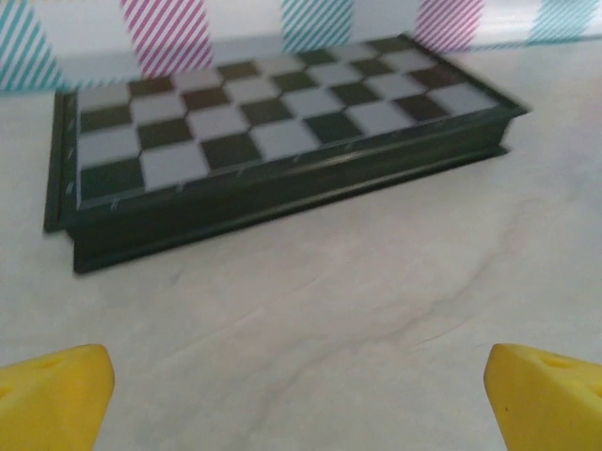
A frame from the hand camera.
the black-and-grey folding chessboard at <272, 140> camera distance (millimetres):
267
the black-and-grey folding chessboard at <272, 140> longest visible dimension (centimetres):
35
